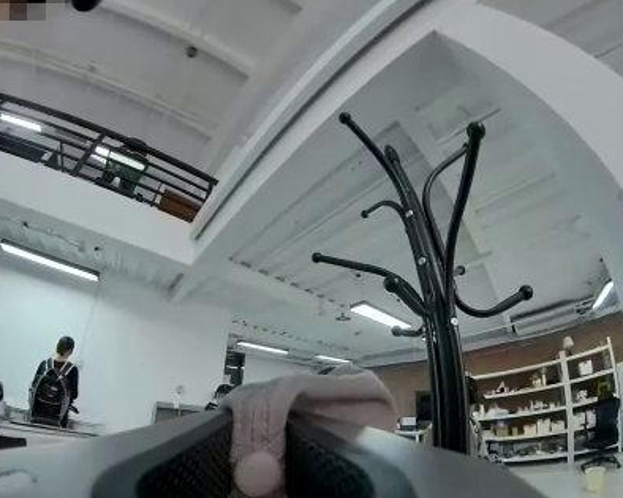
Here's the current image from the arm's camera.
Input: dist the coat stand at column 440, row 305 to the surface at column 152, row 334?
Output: Straight line: 3.16 meters.
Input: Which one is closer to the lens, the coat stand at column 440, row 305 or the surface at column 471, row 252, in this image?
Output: Going with the coat stand at column 440, row 305.
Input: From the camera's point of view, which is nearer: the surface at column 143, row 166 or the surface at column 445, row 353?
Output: The surface at column 445, row 353 is closer to the camera.
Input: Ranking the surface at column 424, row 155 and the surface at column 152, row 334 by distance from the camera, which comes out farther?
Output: The surface at column 152, row 334 is the more distant one.
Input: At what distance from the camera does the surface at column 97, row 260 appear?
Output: I'd say 2.15 meters.
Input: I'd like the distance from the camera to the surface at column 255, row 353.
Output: Close to 3.85 meters.
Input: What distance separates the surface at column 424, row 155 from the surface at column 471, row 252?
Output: Just about 1.29 meters.
